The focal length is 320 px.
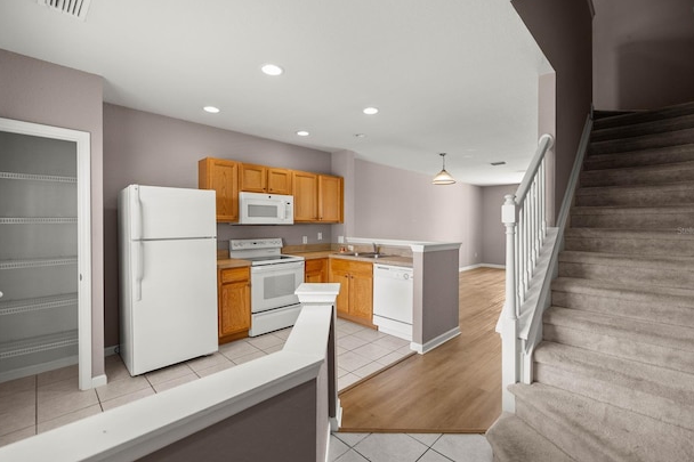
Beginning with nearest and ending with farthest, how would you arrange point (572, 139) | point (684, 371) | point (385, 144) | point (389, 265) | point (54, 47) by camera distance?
1. point (684, 371)
2. point (54, 47)
3. point (572, 139)
4. point (389, 265)
5. point (385, 144)

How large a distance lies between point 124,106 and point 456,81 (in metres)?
3.39

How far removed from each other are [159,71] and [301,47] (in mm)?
1281

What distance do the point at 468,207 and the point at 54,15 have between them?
9184 mm

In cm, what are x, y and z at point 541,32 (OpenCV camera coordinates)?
(142, -145, 228)

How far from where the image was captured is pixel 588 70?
3.60 meters

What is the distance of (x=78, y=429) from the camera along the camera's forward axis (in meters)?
0.64

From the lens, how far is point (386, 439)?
2.06 metres

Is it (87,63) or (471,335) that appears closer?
(87,63)

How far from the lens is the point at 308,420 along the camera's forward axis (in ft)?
3.56

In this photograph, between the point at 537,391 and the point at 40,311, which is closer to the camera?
the point at 537,391

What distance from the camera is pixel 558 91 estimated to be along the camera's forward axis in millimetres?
2686

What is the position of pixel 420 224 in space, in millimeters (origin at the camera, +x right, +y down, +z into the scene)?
(1821, -167, 7771)

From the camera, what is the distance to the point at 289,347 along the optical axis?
1196mm

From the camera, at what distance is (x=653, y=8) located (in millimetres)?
4336

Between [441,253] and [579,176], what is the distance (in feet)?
5.16

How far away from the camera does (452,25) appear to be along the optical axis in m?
2.02

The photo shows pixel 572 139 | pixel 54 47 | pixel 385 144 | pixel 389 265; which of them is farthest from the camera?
pixel 385 144

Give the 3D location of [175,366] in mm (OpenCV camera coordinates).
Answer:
(-1669, 1323, 3120)

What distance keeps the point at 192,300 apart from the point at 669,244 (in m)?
4.01

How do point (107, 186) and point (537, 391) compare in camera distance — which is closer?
point (537, 391)

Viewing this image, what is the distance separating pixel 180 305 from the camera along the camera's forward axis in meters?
3.08

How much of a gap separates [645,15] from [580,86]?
258cm
